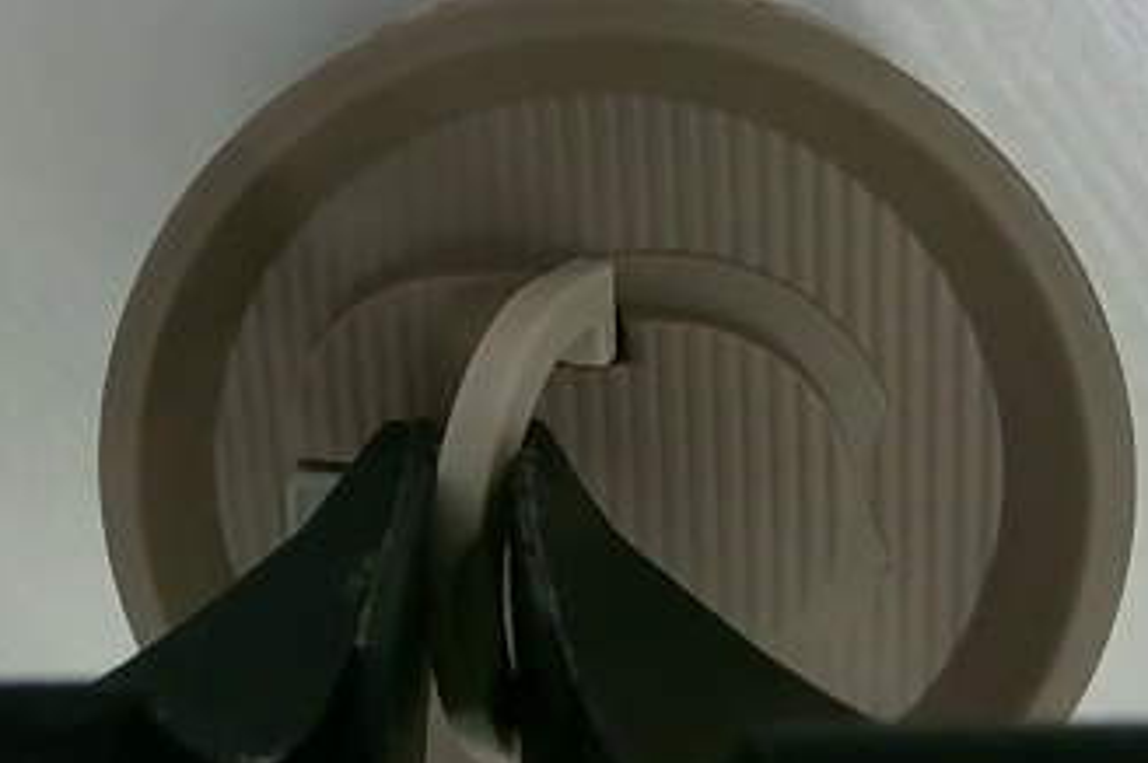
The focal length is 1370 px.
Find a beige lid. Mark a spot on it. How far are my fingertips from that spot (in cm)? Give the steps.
Where the fingertips would meet: at (464, 455), depth ≈ 14.9 cm
Beige lid: at (894, 495), depth ≈ 15.3 cm
Forward = object depth − fingertip depth = 15.3 − 14.9 = 0.4 cm
Right of the fingertips ≈ 4.8 cm
Down from the fingertips ≈ 0.5 cm
Distance = √(forward² + right² + down²) = √(0.4² + 4.8² + 0.5²) = 4.8 cm
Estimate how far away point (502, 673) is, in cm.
12.8
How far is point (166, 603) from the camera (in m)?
0.157
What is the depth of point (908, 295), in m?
0.148
